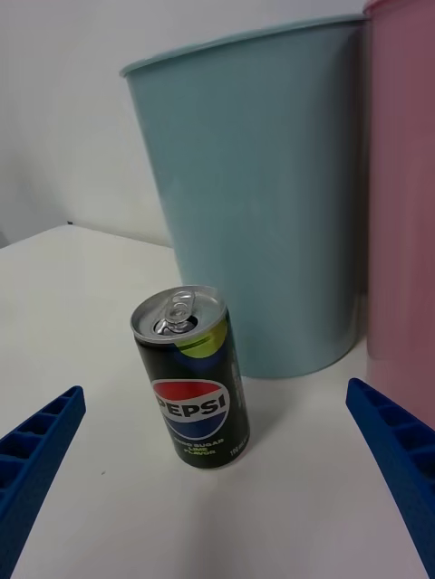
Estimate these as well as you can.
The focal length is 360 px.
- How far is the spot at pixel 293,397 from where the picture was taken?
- Close to 25.8 cm.
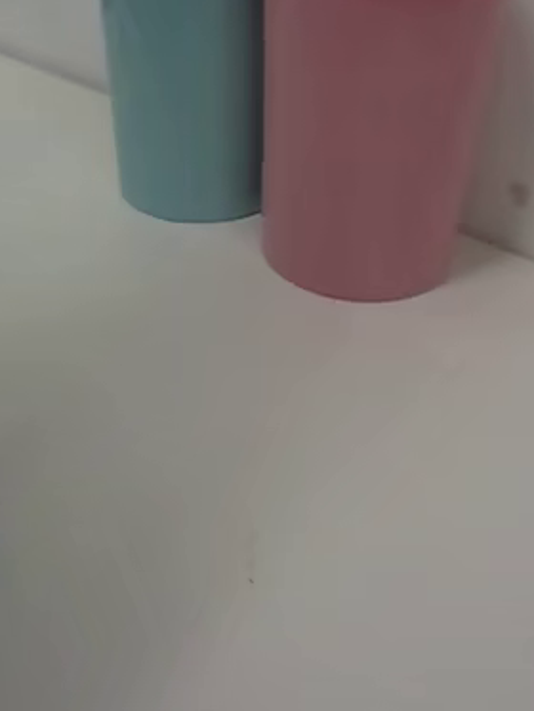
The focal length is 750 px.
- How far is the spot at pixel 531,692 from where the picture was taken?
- Close to 32.6 cm.
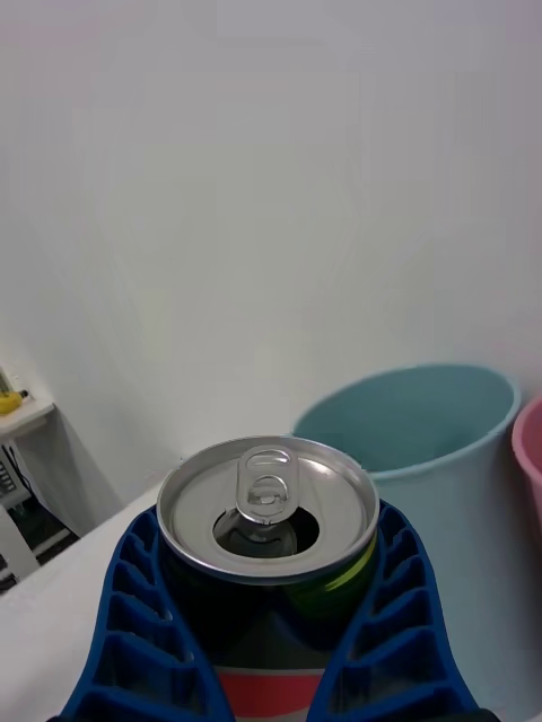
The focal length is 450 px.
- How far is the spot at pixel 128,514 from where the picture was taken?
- Close to 82.1 cm.
